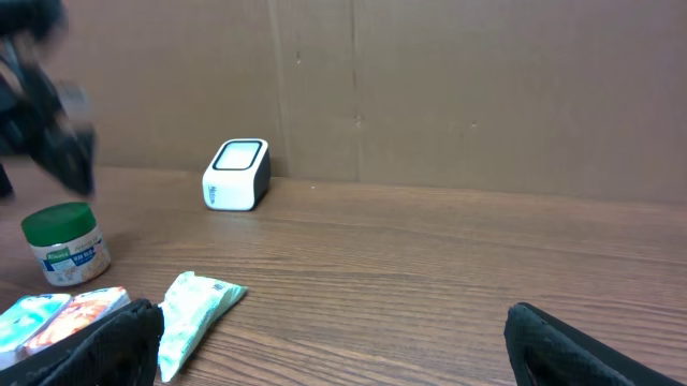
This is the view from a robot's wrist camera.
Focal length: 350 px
If this image were shown on a transparent display and viewed from its front, is the green cap at [60, 223] to the right or left of the teal packet at [201, 296]?
(A) left
(B) right

A

Would panning the wrist camera slightly left bring the teal packet at [201, 296] nearer the image centre?
(A) yes
(B) no

A

From the viewpoint of someone looking back toward the camera, is the green cap at [60, 223] on their left or right?
(A) right
(B) left

A

